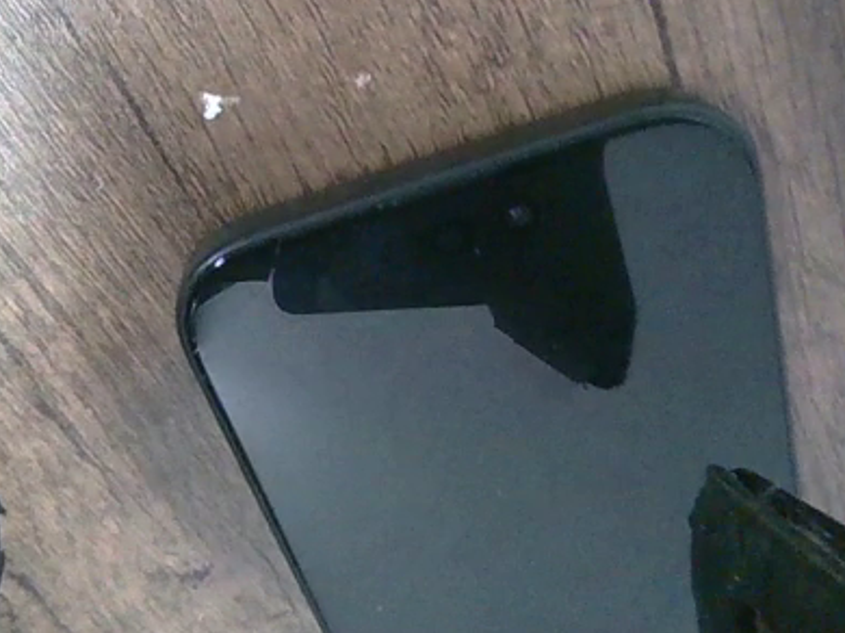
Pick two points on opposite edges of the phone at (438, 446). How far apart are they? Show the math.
Physical size ~ 7.3 cm
Endpoints: (246, 470), (786, 403)
Apparent size = sqrt((786 - 246)**2 + (470 - 403)**2) = 544 px
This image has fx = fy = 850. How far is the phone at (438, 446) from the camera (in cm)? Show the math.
Distance from the camera = focal length * physical size / apparent size = 850 * 7.3 / 544 = 11.4 cm
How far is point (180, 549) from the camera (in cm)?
12.7
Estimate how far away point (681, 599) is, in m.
0.126
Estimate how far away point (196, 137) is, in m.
0.102
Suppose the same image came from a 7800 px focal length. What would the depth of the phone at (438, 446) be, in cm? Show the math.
Distance from the camera = focal length * physical size / apparent size = 7800 * 7.3 / 544 = 104.7 cm
